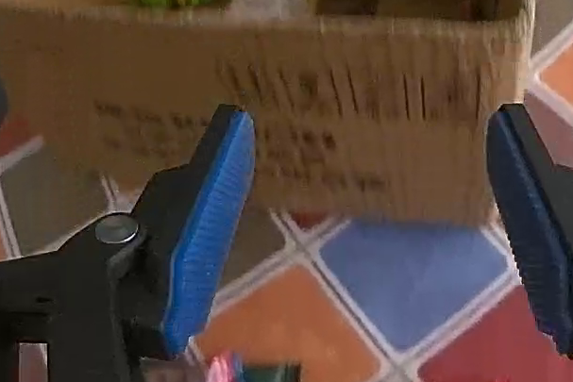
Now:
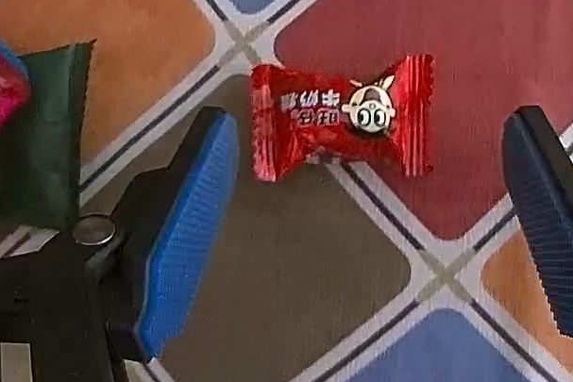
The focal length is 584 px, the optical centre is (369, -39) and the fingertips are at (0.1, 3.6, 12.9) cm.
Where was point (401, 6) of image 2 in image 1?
[494, 350]
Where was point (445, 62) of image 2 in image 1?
out of view
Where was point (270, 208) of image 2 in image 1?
out of view
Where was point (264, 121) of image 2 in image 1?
out of view
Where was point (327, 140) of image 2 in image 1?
out of view
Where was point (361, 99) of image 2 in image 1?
out of view
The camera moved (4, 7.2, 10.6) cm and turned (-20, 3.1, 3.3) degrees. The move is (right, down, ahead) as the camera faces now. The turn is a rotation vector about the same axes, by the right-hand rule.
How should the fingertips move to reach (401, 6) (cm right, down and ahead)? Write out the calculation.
In image 1: (494, 350)
Lens distortion: too large to triangulate
Depth ≈ 14.5 cm
Right of the camera = (x - centre x) · depth / focal length = (401 - 369) · 14.5 / 584 = 0.8 cm
Down from the camera = (y - centre y) · depth / focal length = (6 - (-39)) · 14.5 / 584 = 1.1 cm
From the fingertips = (right, down, depth) - fingertips = (0.8, 1.1, 14.5) - (0.1, 3.6, 12.9) = (0.7, -2.5, 1.6) cm
Between the fingers? no
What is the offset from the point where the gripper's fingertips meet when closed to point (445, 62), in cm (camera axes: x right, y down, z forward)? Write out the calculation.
In image 1: out of view, so can't triangulate
Depth ≈ 13.8 cm
Right of the camera = (x - centre x) · depth / focal length = (445 - 369) · 13.8 / 584 = 1.8 cm
Down from the camera = (y - centre y) · depth / focal length = (62 - (-39)) · 13.8 / 584 = 2.4 cm
From the fingertips = (right, down, depth) - fingertips = (1.8, 2.4, 13.8) - (0.1, 3.6, 12.9) = (1.7, -1.2, 0.9) cm
Between the fingers? maybe
